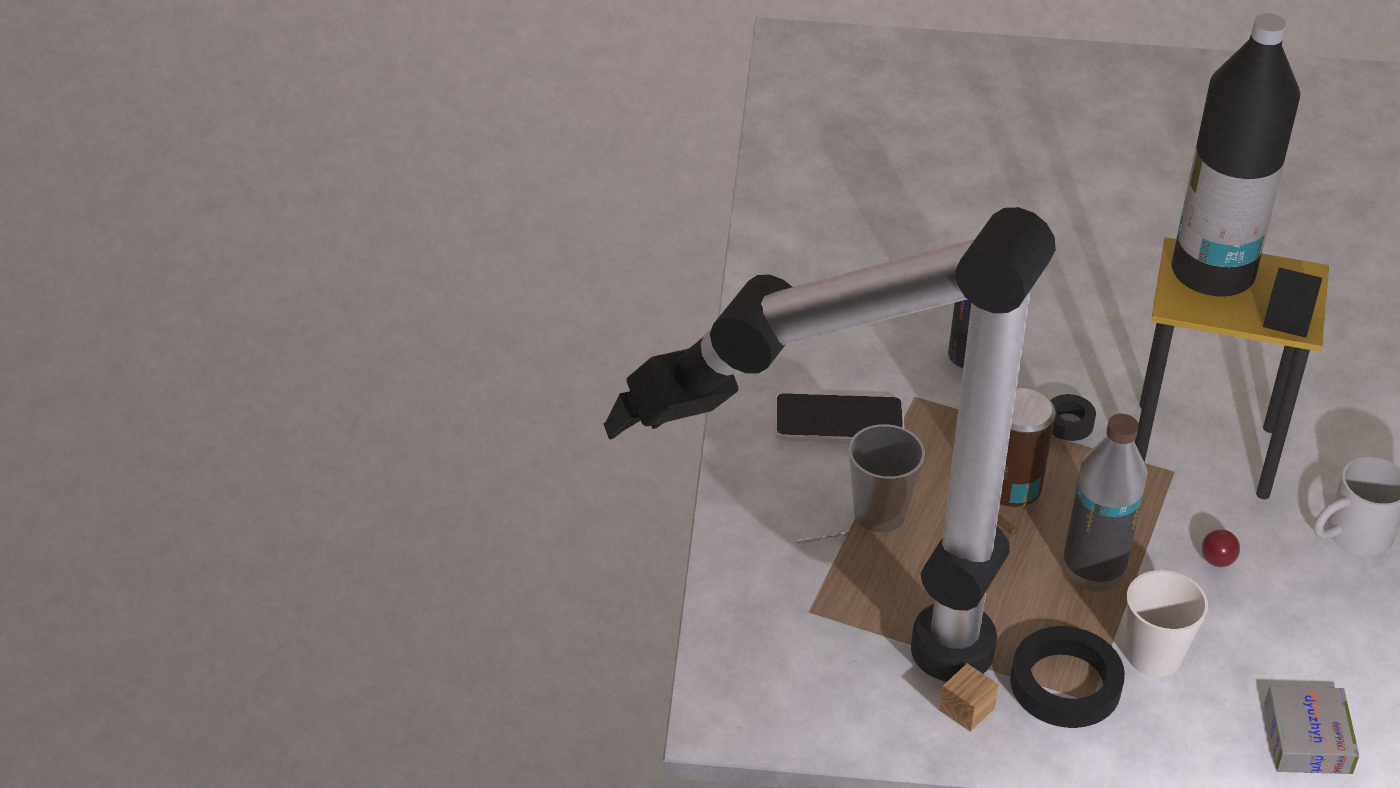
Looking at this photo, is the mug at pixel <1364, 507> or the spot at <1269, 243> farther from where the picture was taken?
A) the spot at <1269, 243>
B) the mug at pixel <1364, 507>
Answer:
A) the spot at <1269, 243>
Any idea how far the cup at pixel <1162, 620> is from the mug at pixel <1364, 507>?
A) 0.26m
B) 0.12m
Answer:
A) 0.26m
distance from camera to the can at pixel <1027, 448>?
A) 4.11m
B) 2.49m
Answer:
B) 2.49m
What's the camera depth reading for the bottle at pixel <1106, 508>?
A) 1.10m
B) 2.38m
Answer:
B) 2.38m
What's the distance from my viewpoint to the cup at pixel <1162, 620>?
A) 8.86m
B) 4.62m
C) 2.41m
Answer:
C) 2.41m
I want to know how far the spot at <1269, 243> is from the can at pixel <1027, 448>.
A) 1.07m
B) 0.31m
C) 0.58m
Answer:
C) 0.58m
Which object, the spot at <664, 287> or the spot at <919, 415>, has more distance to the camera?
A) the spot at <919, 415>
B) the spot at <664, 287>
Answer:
B) the spot at <664, 287>
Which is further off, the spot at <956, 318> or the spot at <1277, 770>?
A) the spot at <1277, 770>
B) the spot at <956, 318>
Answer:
B) the spot at <956, 318>
